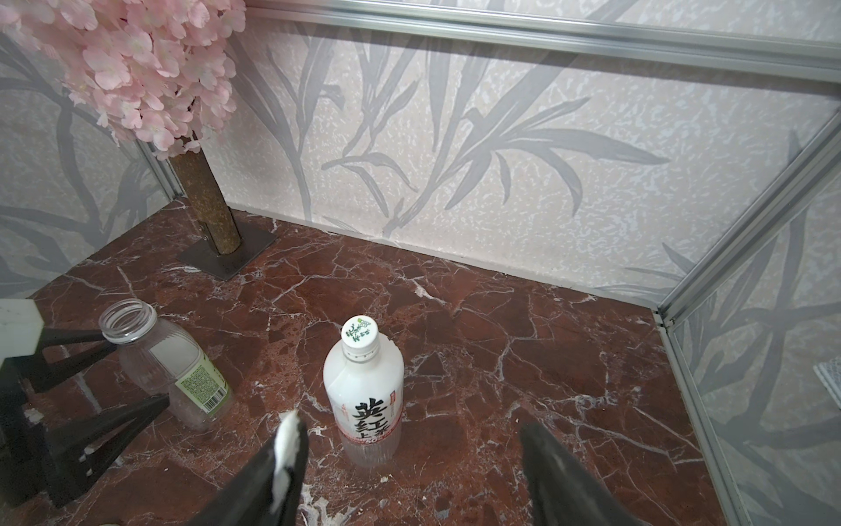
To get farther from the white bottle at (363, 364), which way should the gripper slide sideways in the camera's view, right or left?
right
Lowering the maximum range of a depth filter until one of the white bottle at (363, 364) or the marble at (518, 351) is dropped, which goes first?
the marble
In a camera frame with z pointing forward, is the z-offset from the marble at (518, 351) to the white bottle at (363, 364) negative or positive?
negative
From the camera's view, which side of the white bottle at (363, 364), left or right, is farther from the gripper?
left
